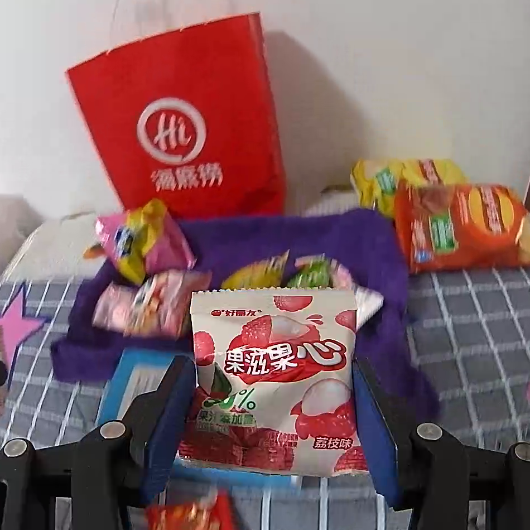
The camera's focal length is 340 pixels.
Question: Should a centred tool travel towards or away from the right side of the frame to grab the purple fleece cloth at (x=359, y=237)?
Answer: Towards

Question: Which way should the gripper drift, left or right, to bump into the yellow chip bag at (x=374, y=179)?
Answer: Right

